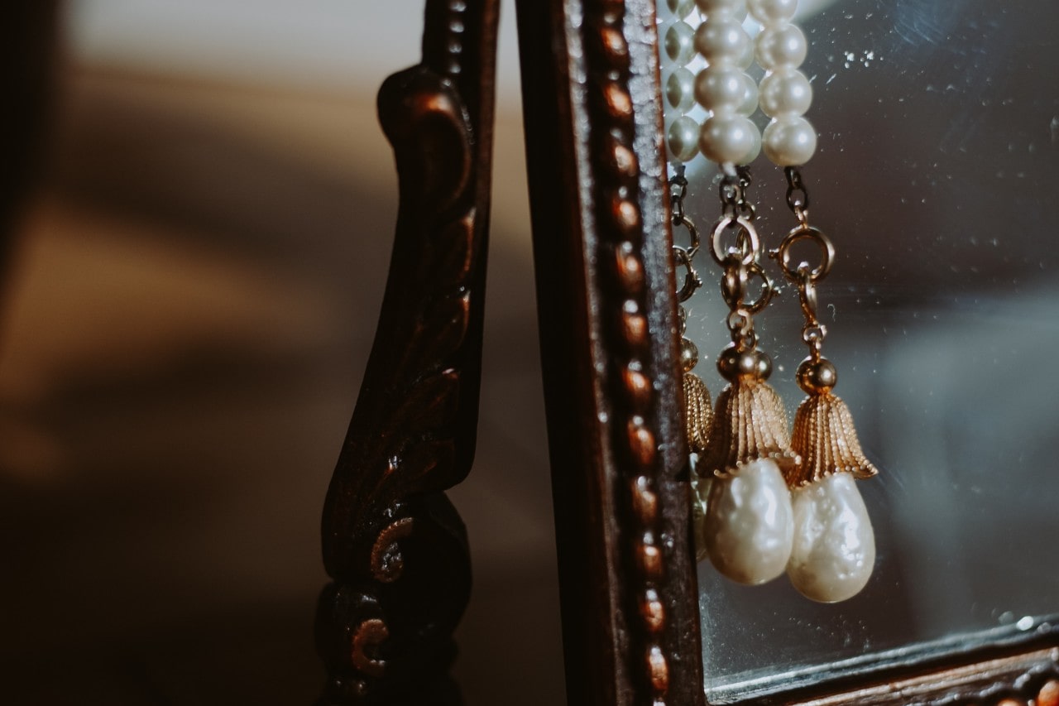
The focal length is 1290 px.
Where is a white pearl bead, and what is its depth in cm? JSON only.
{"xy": [831, 540], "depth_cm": 15.6}
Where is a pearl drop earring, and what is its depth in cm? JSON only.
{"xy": [821, 444], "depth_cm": 15.8}
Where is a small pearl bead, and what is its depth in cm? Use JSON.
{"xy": [749, 524], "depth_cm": 15.0}
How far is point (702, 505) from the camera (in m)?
0.158
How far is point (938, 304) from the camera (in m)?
0.184
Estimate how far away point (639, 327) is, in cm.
15.1
